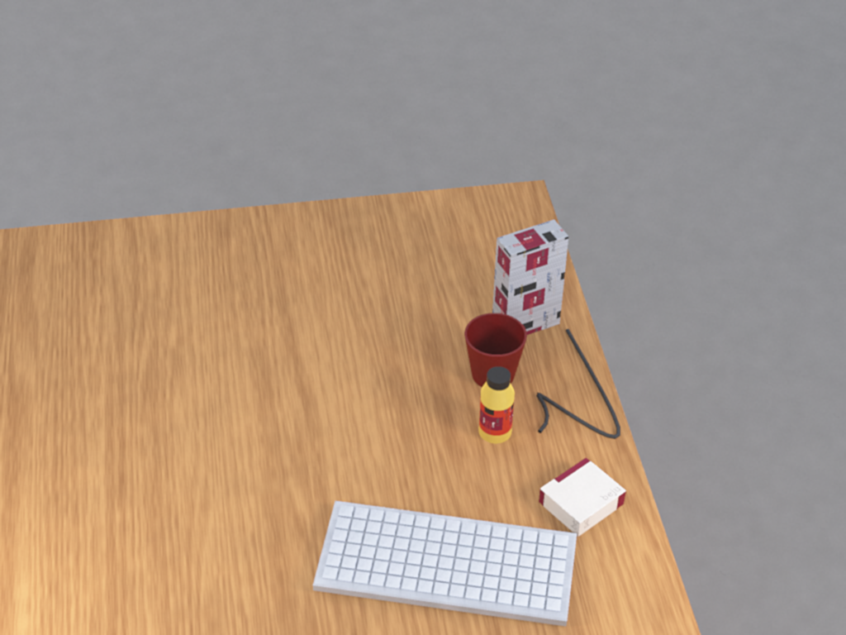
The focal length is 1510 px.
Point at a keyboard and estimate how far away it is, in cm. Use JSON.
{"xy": [448, 563], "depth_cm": 179.8}
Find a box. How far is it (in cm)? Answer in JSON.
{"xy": [582, 496], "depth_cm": 186.1}
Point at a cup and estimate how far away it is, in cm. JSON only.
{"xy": [494, 344], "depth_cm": 205.2}
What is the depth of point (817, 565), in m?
2.707
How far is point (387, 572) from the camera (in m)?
1.792
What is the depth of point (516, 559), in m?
1.804
